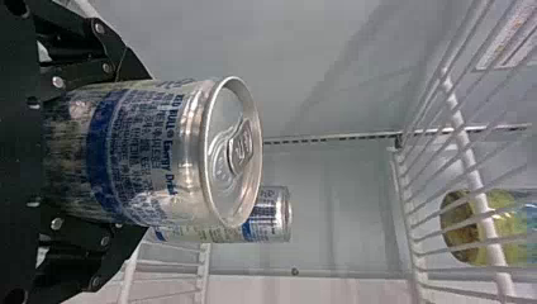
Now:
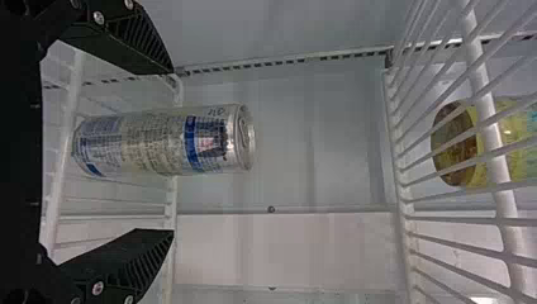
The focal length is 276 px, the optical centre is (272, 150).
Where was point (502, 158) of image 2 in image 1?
[497, 246]
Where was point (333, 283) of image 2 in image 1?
out of view
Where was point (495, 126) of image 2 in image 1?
[490, 220]
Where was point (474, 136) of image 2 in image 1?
[475, 224]
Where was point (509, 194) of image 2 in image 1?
[506, 277]
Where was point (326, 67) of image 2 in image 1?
[344, 146]
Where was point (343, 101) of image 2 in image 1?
[360, 174]
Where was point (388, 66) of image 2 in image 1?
[397, 147]
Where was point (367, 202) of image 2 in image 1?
[384, 268]
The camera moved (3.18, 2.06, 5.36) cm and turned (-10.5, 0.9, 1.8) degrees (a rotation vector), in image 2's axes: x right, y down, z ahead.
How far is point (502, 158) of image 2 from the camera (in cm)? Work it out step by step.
In image 1: (497, 246)
Lens distortion: small
Corrected for the turn = (497, 246) rotated by (10.5, -0.9, -1.8) degrees = (483, 185)
Parallax in y = 185 - 158 = 27 px
Pixels from centre = 185 - 150 = 35 px
Depth = (focal length × move down - pixels from centre × move ahead) / parallax = (276 × 2.06 - 35 × 5.36) / 27 = (568.56 - 187.6) / 27 = 380.96 / 27 = 14.1 cm
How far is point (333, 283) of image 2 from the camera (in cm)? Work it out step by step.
In image 1: out of view, so can't triangulate
Depth ≈ 30.8 cm
